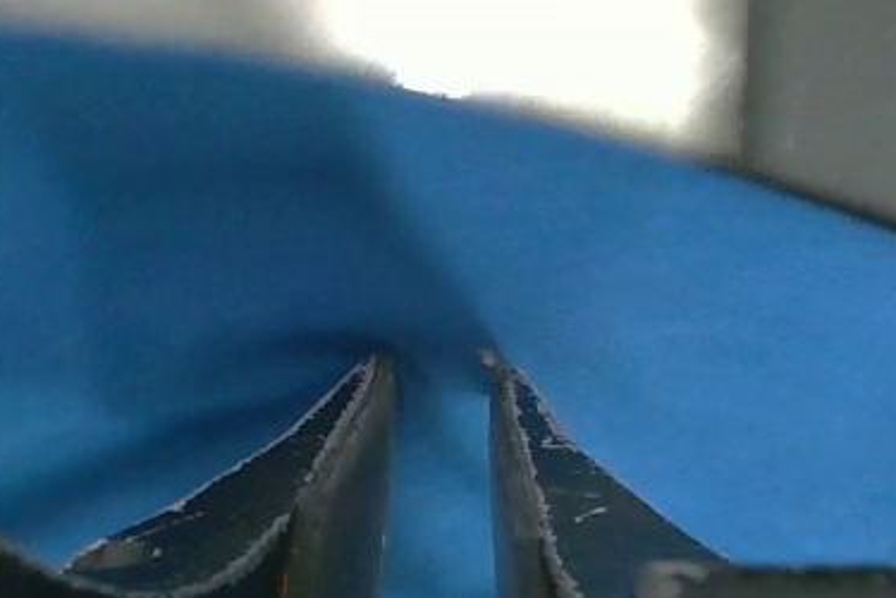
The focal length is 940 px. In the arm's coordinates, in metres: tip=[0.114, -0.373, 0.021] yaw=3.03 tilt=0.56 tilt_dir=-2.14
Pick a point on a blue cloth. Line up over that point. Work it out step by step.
Blue cloth: at (10, 257)
Going straight down, the gripper lands at: (426, 358)
Gap right in the image ≈ -0.061 m
Gap up in the image ≈ 0.024 m
Image right, in the arm's axes = (cos(yaw), sin(yaw)) = (cos(3.03), sin(3.03)) = (-0.994, 0.111)
Image up, in the arm's axes = (-sin(yaw), cos(yaw)) = (-0.111, -0.994)
Move = gap right × image right + gap up × image up = -0.061 × (-0.994, 0.111) + 0.024 × (-0.111, -0.994) = (0.058, -0.031) m
Goal = tip + move = (0.114, -0.373) + (0.058, -0.031) = (0.172, -0.404) m
Distance to move = √(0.058² + (-0.031)²) = 0.066 m
Already lined up (within 0.02 m)? 0.066 ≥ 0.02, so no
